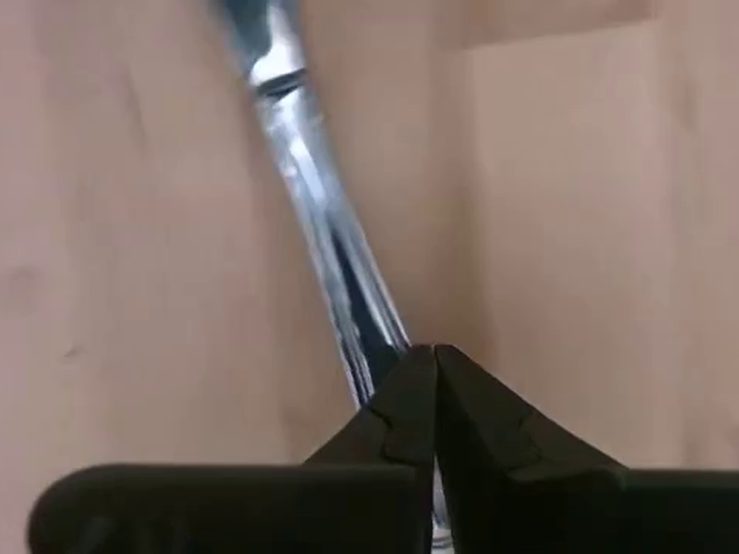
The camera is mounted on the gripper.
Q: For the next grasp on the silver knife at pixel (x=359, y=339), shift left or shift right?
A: left
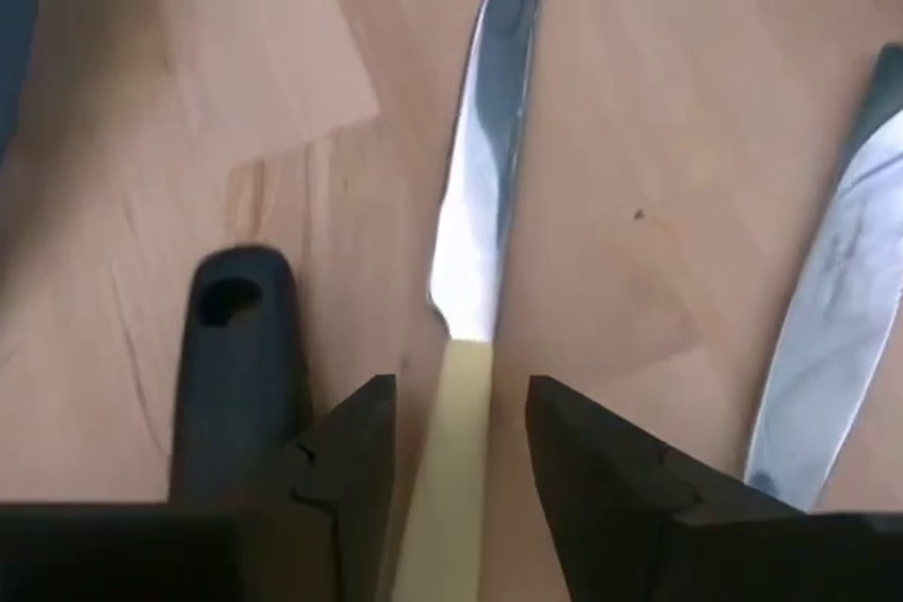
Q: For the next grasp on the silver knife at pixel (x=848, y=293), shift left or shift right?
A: right
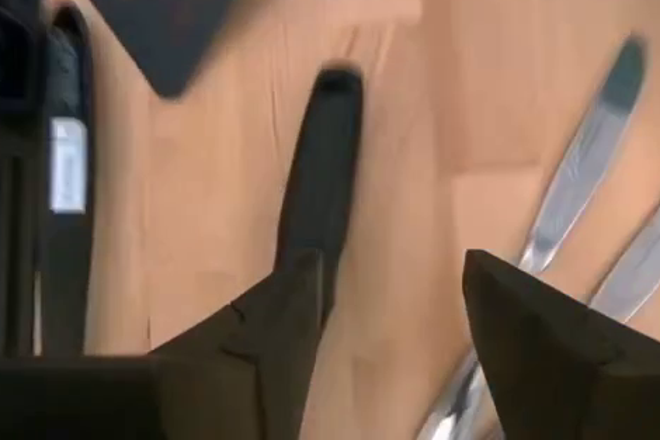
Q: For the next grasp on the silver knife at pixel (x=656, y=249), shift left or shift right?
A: right
